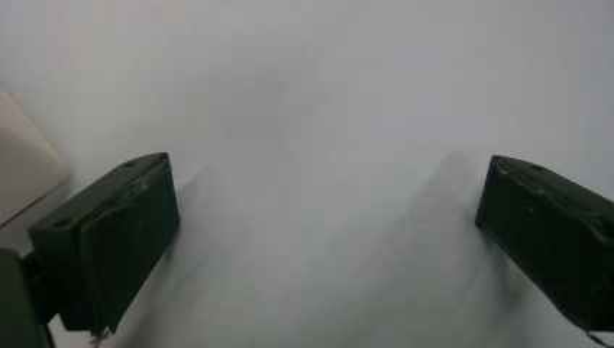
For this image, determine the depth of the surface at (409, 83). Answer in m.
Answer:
0.121 m
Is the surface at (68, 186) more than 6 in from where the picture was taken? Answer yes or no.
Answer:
no
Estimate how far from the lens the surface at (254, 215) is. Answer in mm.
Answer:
98 mm
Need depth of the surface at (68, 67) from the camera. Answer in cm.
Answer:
11.8 cm
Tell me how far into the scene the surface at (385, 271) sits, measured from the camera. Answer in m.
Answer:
0.093 m
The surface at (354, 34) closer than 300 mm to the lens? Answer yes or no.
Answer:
yes
